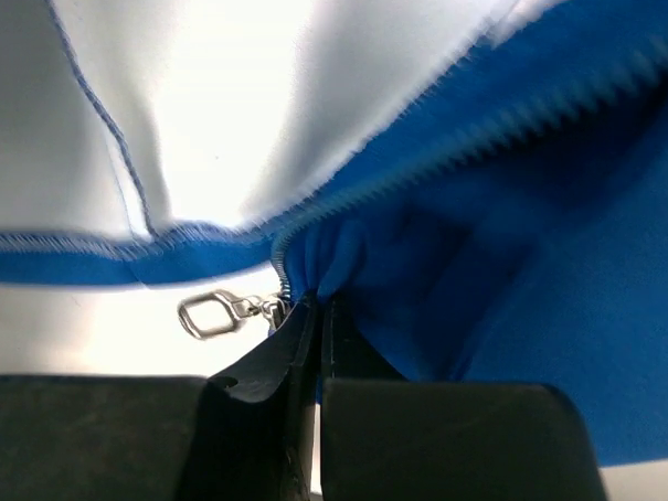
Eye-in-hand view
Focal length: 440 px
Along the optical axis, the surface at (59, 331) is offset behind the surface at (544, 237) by 3 cm.
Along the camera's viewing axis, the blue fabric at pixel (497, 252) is 14 cm out.
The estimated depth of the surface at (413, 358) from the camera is 15 cm.
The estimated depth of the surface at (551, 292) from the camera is 14 cm.
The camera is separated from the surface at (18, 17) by 12 cm.
